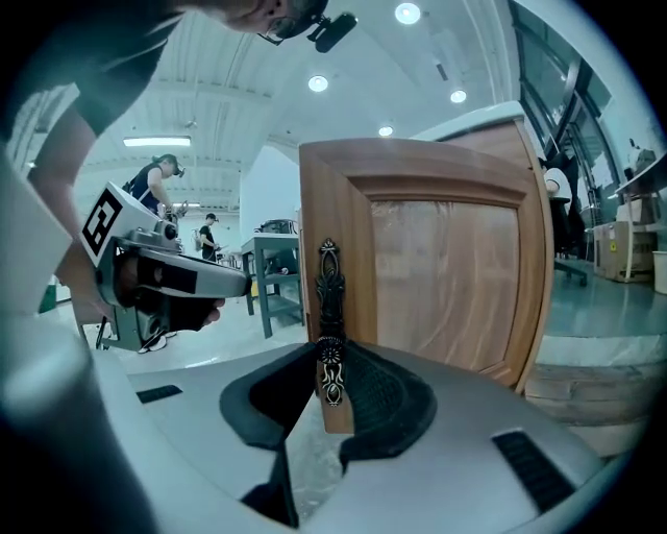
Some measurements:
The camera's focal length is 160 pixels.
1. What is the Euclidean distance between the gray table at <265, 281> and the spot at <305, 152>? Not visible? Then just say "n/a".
It comes to 108.5 cm.
